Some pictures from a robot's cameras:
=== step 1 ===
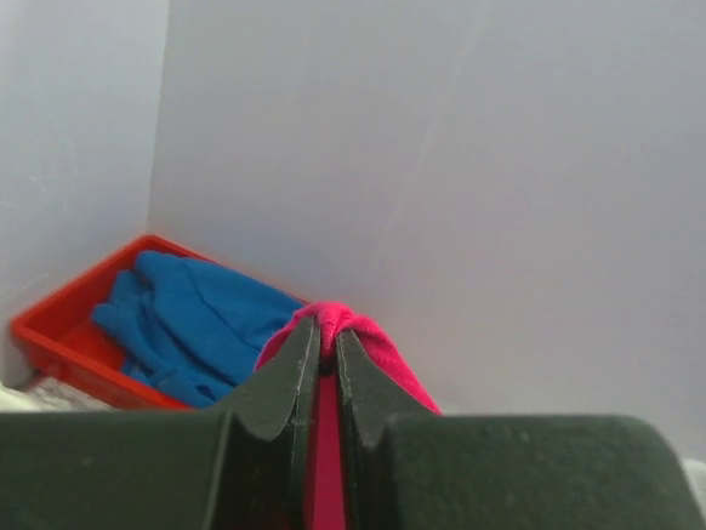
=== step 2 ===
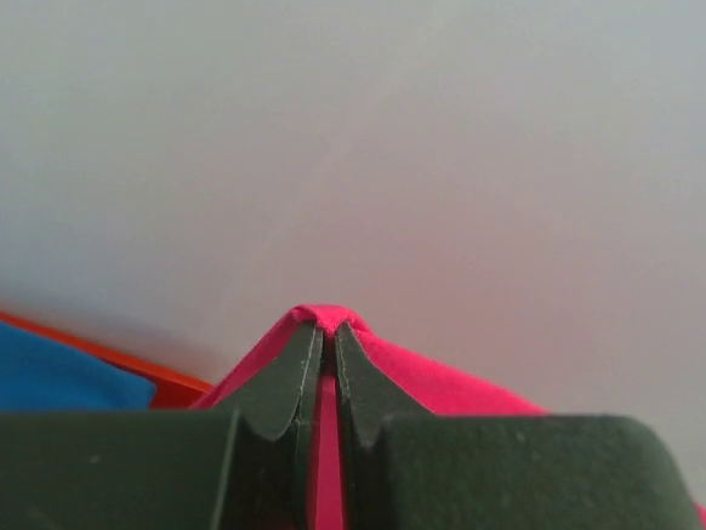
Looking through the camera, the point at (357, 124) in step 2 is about 13.4 inches away.
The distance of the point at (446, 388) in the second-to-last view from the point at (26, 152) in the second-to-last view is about 26.2 inches.
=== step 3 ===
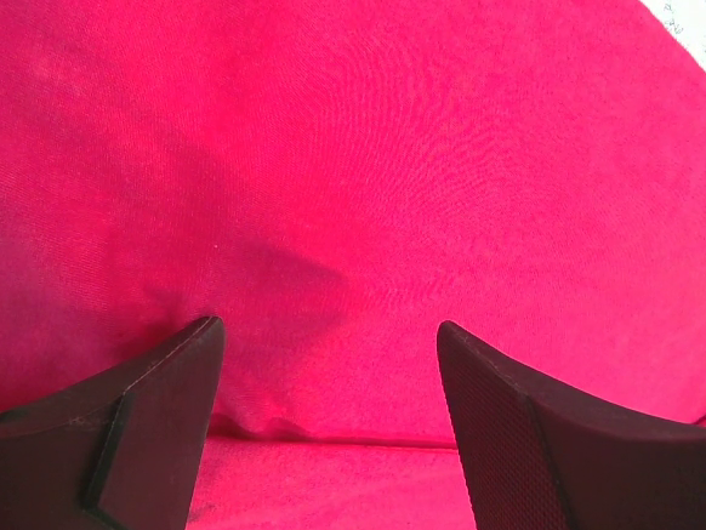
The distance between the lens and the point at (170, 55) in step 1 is 25.7 inches.
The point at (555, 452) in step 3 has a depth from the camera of 2.8 inches.
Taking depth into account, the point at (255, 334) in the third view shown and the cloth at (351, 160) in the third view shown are 2.6 inches apart.
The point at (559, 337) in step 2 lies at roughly 20.0 inches from the camera.
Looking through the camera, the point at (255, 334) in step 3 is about 6.2 inches away.
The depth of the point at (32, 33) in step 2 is 11.4 inches.
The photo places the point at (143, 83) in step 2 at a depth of 12.4 inches.
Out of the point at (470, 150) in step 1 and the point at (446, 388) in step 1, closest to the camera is the point at (470, 150) in step 1.
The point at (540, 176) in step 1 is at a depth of 24.2 inches.
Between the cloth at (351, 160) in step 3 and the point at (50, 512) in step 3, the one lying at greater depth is the cloth at (351, 160) in step 3.
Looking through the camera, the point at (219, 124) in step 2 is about 13.2 inches away.
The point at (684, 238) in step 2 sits 16.3 inches from the camera.
